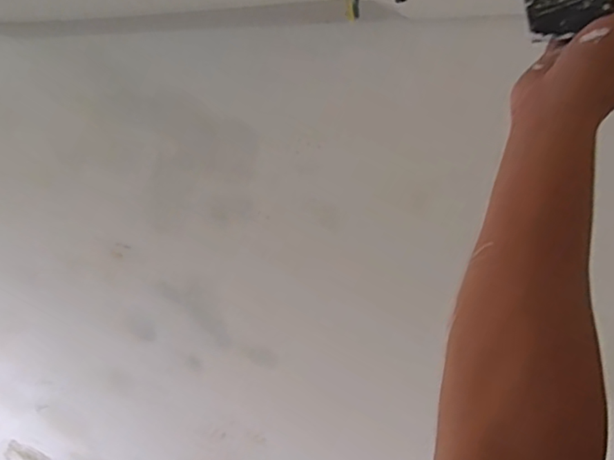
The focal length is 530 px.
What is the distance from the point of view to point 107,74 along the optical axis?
1.526 m

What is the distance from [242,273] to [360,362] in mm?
436

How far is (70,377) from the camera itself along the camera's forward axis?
1.989 meters

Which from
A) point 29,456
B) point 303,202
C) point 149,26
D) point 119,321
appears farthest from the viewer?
point 29,456

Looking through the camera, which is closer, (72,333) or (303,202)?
(303,202)

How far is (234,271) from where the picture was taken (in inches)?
61.71

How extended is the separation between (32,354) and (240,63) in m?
1.562

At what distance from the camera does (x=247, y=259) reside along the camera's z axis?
1.552m

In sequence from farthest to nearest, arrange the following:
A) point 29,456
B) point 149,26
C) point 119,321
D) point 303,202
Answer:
point 29,456
point 119,321
point 303,202
point 149,26

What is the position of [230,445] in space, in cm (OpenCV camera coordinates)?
(-24.5, 68.6, 162.2)

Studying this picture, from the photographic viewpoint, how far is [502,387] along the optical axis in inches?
12.61

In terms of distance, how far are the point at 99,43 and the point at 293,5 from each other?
591 millimetres

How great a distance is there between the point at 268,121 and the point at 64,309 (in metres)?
1.214

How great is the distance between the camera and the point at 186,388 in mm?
1714

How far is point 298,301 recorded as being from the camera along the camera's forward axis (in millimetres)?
1559

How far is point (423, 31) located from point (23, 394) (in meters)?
2.084

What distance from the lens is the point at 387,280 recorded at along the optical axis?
58.98 inches

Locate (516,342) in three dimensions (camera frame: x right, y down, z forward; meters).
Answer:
(0.125, 0.068, 0.325)

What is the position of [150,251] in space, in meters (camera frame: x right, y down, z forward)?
(-0.521, 0.071, 1.710)

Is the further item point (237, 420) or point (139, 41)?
point (237, 420)

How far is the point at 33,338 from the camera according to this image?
6.912ft

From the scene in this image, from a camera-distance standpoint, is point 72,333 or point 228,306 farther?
point 72,333

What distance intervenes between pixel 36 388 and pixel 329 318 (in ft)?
4.552
